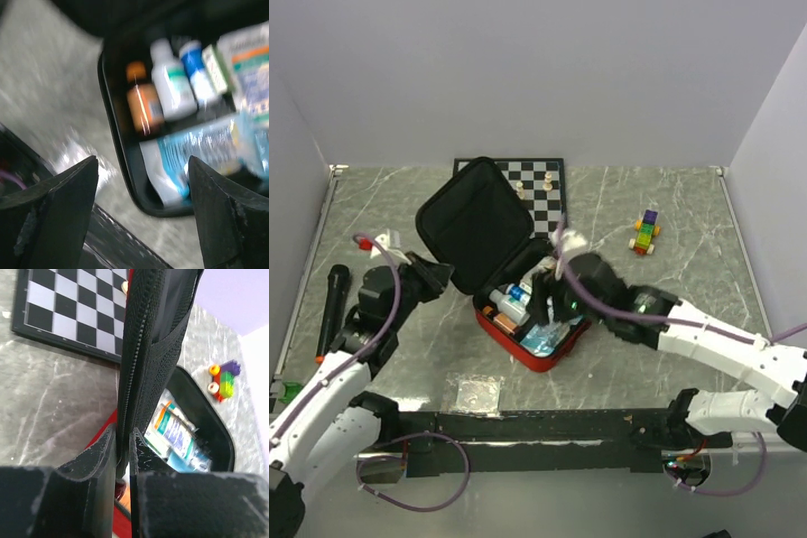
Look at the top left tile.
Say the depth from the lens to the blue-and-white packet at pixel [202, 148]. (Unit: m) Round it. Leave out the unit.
0.27
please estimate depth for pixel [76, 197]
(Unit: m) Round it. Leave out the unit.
0.11
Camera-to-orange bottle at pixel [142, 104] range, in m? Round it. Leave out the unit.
0.26
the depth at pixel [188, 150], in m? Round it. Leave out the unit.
0.28
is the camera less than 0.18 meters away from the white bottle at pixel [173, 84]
No
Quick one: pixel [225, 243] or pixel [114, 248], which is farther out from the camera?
pixel [114, 248]
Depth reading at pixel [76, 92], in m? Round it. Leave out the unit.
0.39
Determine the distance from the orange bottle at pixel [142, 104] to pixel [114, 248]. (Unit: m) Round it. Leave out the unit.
0.24
